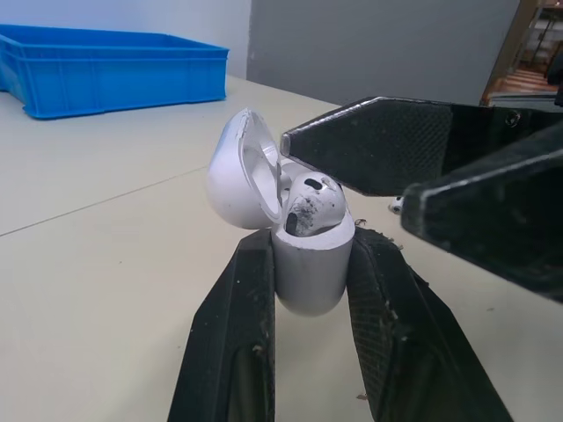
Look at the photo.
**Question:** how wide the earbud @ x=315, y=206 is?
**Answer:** approximately 0.5 inches

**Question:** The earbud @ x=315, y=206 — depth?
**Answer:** approximately 3.0 inches

